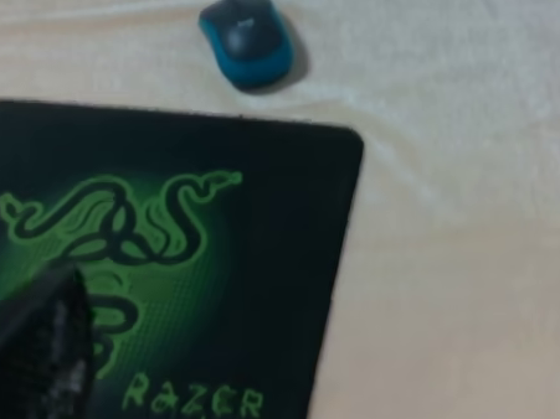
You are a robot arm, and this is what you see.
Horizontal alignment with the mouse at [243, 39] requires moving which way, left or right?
I'd say left.
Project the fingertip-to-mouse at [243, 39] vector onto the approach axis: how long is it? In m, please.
Roughly 0.396 metres ahead of the tips.
